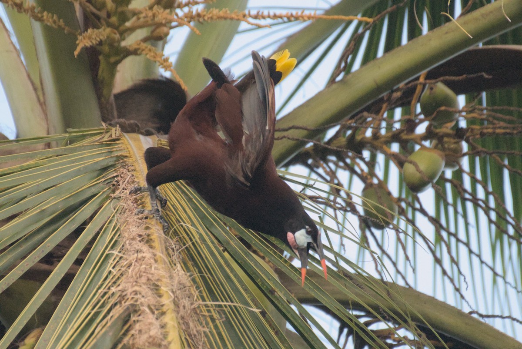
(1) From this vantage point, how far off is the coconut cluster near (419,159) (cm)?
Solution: 133.3 cm
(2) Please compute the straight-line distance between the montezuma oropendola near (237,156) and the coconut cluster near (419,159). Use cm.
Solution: 36.5 cm
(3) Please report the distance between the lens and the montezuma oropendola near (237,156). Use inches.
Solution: 45.2 in
